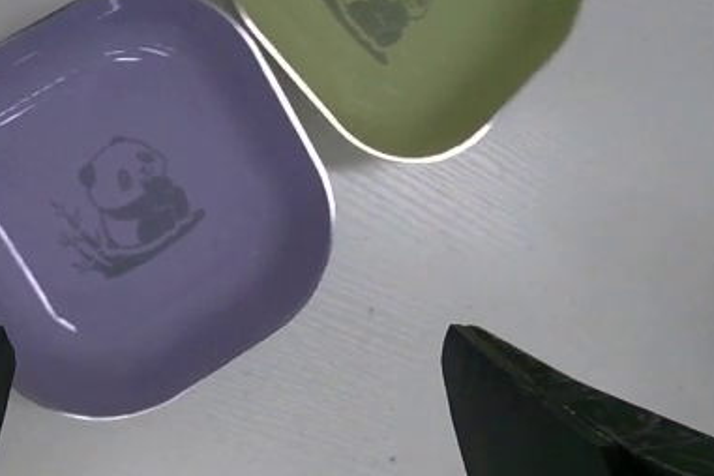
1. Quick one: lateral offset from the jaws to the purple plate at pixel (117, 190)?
It comes to 0.048 m left.
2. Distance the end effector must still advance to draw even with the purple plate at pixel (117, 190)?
It's 0.127 m.
